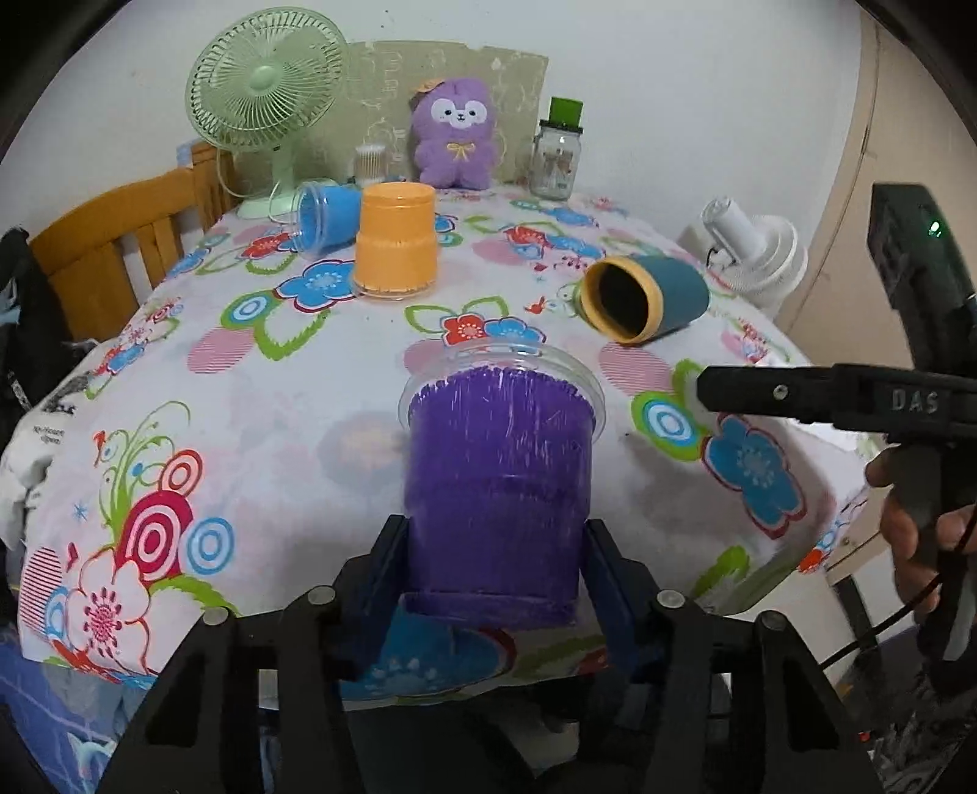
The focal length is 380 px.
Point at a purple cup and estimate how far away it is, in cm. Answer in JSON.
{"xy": [504, 422], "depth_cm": 10.6}
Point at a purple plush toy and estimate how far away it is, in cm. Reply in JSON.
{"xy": [452, 122], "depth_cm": 44.4}
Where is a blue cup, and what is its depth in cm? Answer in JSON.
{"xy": [327, 211], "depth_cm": 27.1}
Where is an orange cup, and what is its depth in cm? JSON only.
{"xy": [395, 240], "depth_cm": 22.8}
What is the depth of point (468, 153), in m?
0.476
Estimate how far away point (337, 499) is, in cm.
15.1
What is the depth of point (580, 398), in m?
0.119
